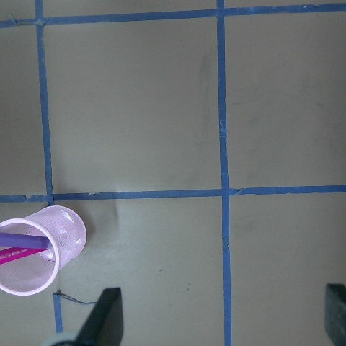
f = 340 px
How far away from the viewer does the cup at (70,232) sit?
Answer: Maybe 44.3 centimeters.
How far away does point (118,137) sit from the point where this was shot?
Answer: I'd estimate 46.9 centimeters.
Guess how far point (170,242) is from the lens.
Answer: 47.6 centimeters from the camera.
